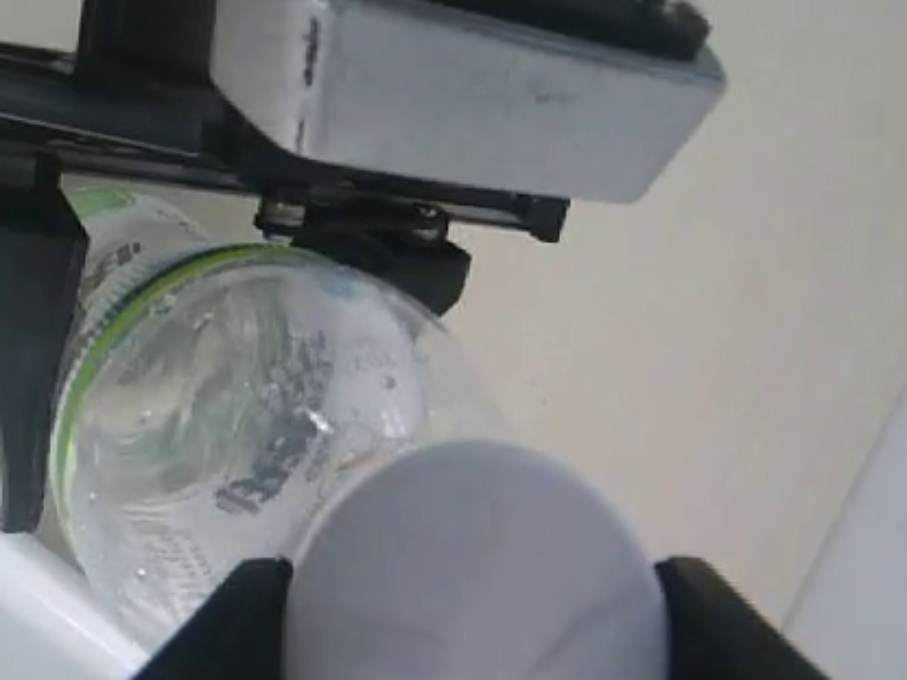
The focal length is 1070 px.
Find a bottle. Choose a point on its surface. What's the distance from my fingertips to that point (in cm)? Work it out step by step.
Where the fingertips would meet: pixel (477, 641), depth ≈ 12.0 cm
Bottle: pixel (206, 370), depth ≈ 17.5 cm
Forward = object depth - fingertip depth = 17.5 - 12.0 = 5.5 cm
Right of the fingertips ≈ -4.3 cm
Down from the fingertips ≈ -2.9 cm
Distance = √(forward² + right² + down²) = √(5.5² + (-4.3)² + (-2.9)²) = 7.6 cm
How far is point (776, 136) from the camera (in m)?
0.524
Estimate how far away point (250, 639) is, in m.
0.095
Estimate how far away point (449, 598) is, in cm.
10.0
